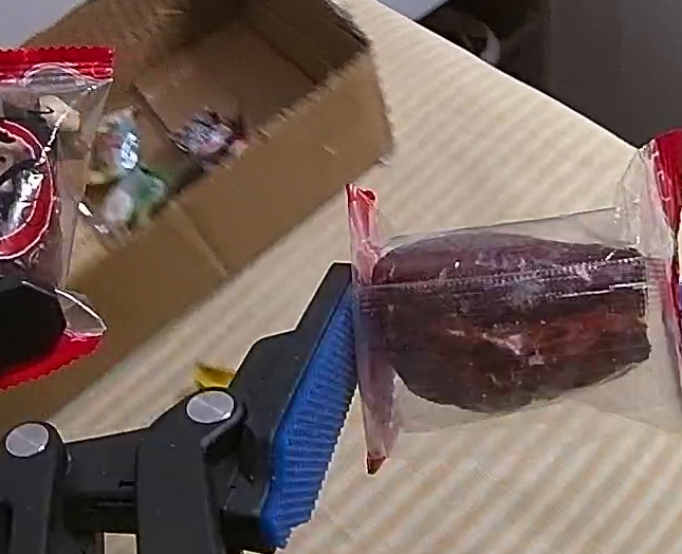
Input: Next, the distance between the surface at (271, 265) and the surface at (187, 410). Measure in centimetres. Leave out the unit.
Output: 20.2
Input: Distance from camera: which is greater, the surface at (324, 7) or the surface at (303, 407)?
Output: surface at (324, 7)
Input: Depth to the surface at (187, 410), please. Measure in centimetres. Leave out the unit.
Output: 8.7
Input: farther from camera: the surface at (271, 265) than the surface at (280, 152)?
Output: Yes
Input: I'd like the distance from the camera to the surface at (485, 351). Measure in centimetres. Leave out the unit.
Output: 10.1
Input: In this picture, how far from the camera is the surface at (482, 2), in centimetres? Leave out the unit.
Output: 68.0
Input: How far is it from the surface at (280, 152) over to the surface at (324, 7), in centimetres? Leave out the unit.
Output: 8.0
